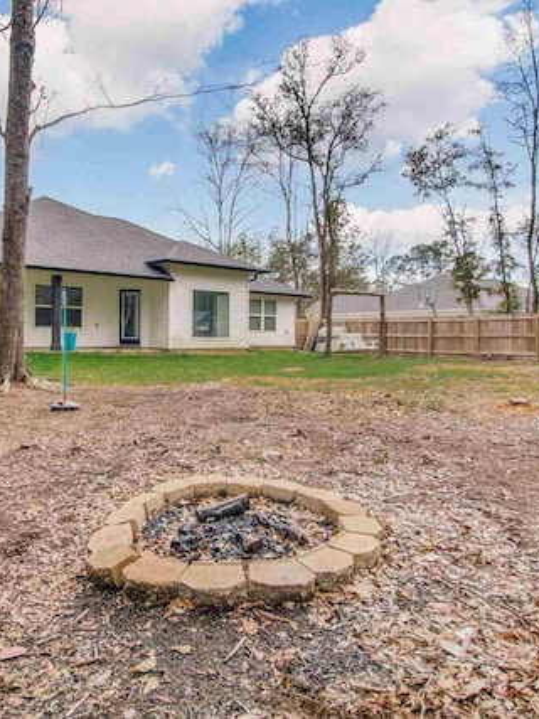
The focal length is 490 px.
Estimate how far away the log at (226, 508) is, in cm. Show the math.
Endpoints: (196, 519), (250, 501)
Actual size ~ 29.0 cm
Apparent size = sqrt((250 - 196)**2 + (519 - 501)**2) = 57 px
Distance = focal length * actual size / apparent size = 490 * 29.0 / 57 = 249.3 cm
